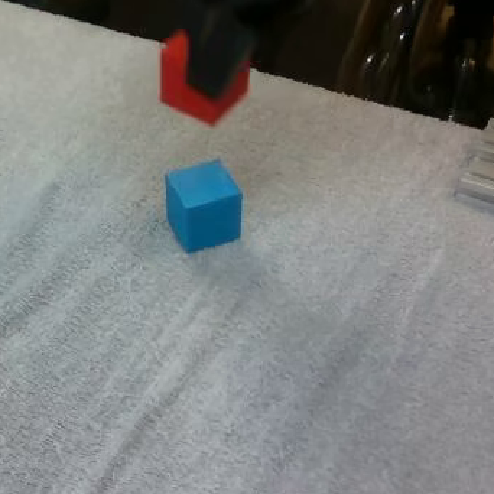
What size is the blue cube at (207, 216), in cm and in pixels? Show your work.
Real size ≈ 5.4 cm
Opposite edges: (194, 167), (215, 245)
Size in pixels = sqrt((215 - 194)^2 + (245 - 167)^2) = 81 px
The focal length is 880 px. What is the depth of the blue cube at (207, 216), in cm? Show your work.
Depth = focal length * real size / size in pixels = 880 * 5.4 / 81 = 58.7 cm
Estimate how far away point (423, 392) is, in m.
0.501
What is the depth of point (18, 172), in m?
0.660
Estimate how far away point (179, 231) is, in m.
0.591
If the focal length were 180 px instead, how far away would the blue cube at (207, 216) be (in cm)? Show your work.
Depth = focal length * real size / size in pixels = 180 * 5.4 / 81 = 12.0 cm
